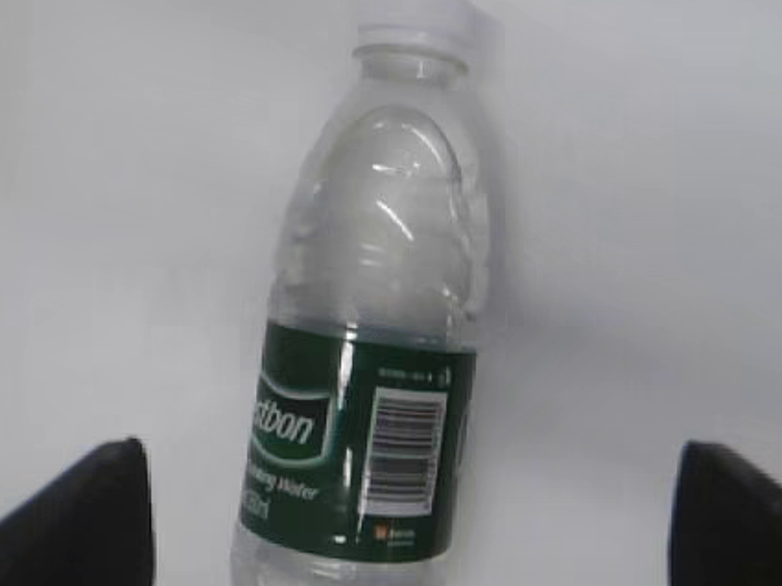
(1) How much reach is still needed along the approach axis to get level with the bottle at column 356, row 443?
A: 18.1 centimetres
B: 9.0 centimetres
Solution: B
(2) lateral offset of the bottle at column 356, row 443 from the gripper fingers?
Solution: Left 1.0 centimetres
